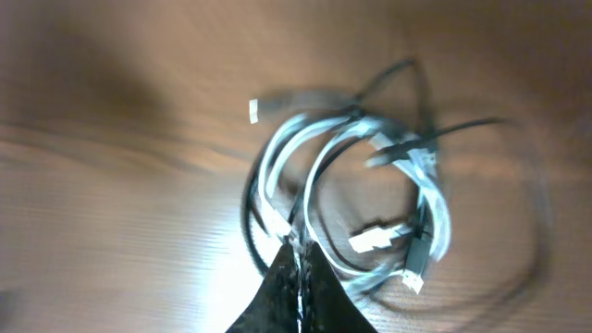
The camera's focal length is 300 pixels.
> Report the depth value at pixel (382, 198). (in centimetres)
23.3 cm
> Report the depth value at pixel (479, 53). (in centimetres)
21.6 cm
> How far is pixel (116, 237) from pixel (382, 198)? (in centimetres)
23.0 cm
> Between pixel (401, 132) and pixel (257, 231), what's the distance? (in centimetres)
13.8 cm
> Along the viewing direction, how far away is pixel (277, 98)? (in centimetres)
23.6 cm
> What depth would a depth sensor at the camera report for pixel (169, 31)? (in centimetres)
24.2 cm
